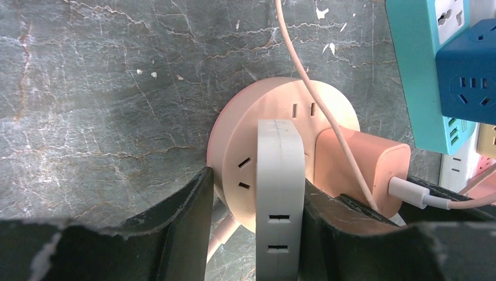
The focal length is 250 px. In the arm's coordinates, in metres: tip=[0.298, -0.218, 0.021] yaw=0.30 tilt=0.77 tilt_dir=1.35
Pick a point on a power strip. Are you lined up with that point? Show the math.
Power strip: pixel (418, 70)
Going straight down, the gripper lands at: (248, 172)
Error right in the picture ≈ 0.159 m
Error up in the picture ≈ 0.061 m
Picture right, in the arm's axes = (cos(yaw), sin(yaw)) = (cos(0.30), sin(0.30)) = (0.955, 0.296)
Picture up, in the arm's axes = (-sin(yaw), cos(yaw)) = (-0.296, 0.955)
Move = error right × picture right + error up × picture up = 0.159 × (0.955, 0.296) + 0.061 × (-0.296, 0.955) = (0.134, 0.105) m
Goal = tip + move = (0.298, -0.218) + (0.134, 0.105) = (0.432, -0.113) m
Distance to move = √(0.134² + 0.105²) = 0.170 m
Lined up (within 0.02 m)? 0.170 ≥ 0.02, so no
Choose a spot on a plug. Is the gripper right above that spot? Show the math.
Plug: pixel (333, 165)
Going straight down, the gripper lands at: (248, 172)
Error right in the picture ≈ 0.040 m
Error up in the picture ≈ 0.007 m
Picture right, in the arm's axes = (cos(yaw), sin(yaw)) = (cos(0.30), sin(0.30)) = (0.955, 0.296)
Picture up, in the arm's axes = (-sin(yaw), cos(yaw)) = (-0.296, 0.955)
Move = error right × picture right + error up × picture up = 0.040 × (0.955, 0.296) + 0.007 × (-0.296, 0.955) = (0.036, 0.019) m
Goal = tip + move = (0.298, -0.218) + (0.036, 0.019) = (0.334, -0.199) m
Distance to move = √(0.036² + 0.019²) = 0.041 m
Lined up (within 0.02 m)? 0.041 ≥ 0.02, so no
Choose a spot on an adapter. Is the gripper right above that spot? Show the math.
Adapter: pixel (279, 187)
Going straight down, the gripper lands at: (248, 172)
Error right in the picture ≈ -0.016 m (measured in the arm's xy plane; from this camera angle, the point appears right of the landing spot)
Error up in the picture ≈ 0.017 m (measured in the arm's xy plane; from this camera angle, the point appears below the landing spot)
Picture right, in the arm's axes = (cos(yaw), sin(yaw)) = (cos(0.30), sin(0.30)) = (0.955, 0.296)
Picture up, in the arm's axes = (-sin(yaw), cos(yaw)) = (-0.296, 0.955)
Move = error right × picture right + error up × picture up = -0.016 × (0.955, 0.296) + 0.017 × (-0.296, 0.955) = (-0.020, 0.011) m
Goal = tip + move = (0.298, -0.218) + (-0.020, 0.011) = (0.278, -0.207) m
Distance to move = √((-0.020)² + 0.011²) = 0.023 m
Lined up (within 0.02 m)? 0.023 ≥ 0.02, so no
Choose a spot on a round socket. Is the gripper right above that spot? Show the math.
Round socket: pixel (263, 99)
Going straight down, the gripper lands at: (248, 172)
Error right in the picture ≈ 0.004 m
Error up in the picture ≈ 0.044 m
Picture right, in the arm's axes = (cos(yaw), sin(yaw)) = (cos(0.30), sin(0.30)) = (0.955, 0.296)
Picture up, in the arm's axes = (-sin(yaw), cos(yaw)) = (-0.296, 0.955)
Move = error right × picture right + error up × picture up = 0.004 × (0.955, 0.296) + 0.044 × (-0.296, 0.955) = (-0.009, 0.043) m
Goal = tip + move = (0.298, -0.218) + (-0.009, 0.043) = (0.289, -0.175) m
Distance to move = √((-0.009)² + 0.043²) = 0.044 m
Lined up (within 0.02 m)? 0.044 ≥ 0.02, so no
